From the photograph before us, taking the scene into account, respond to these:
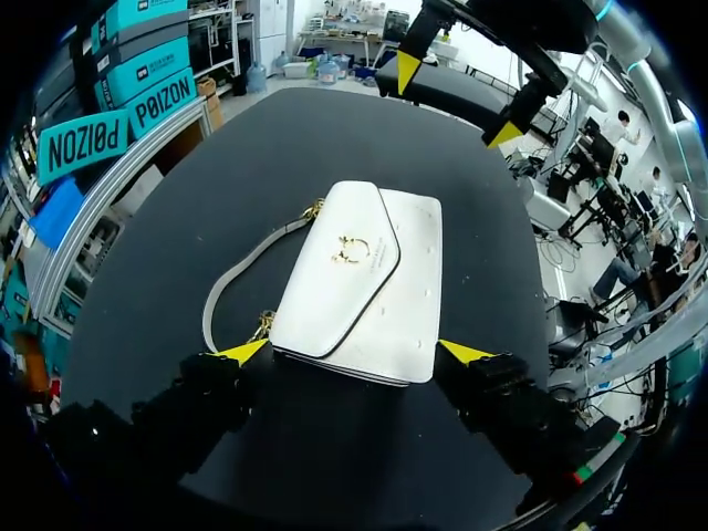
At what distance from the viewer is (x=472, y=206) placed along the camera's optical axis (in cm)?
34.8

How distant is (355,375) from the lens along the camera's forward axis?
0.18 meters

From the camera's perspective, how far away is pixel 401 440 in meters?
0.17

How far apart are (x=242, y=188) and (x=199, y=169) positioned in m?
0.13

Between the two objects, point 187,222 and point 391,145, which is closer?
point 187,222

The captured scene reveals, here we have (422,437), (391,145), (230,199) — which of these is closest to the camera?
(422,437)

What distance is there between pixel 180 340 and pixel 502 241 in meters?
0.46

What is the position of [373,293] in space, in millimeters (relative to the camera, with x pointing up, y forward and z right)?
(-25, 191, 16)

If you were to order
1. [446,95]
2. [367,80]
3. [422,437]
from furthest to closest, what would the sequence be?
[367,80], [446,95], [422,437]

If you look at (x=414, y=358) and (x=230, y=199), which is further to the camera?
(x=230, y=199)

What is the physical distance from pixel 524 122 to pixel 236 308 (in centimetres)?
33.4

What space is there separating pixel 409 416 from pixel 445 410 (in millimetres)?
39

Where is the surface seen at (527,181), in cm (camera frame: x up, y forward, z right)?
(62.6, 135.2, 133.0)

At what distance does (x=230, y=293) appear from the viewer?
23.2cm

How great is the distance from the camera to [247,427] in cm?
16.3

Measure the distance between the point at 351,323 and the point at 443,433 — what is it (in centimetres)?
15.3

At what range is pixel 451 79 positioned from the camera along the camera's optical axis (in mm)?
1035

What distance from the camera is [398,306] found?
188mm

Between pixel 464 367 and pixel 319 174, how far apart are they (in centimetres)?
33.9

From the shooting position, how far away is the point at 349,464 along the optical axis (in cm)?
15.6

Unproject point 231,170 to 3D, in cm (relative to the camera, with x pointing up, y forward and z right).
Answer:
(15.9, 34.0, -20.9)

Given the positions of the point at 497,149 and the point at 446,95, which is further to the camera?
the point at 446,95

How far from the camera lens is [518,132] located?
0.471ft
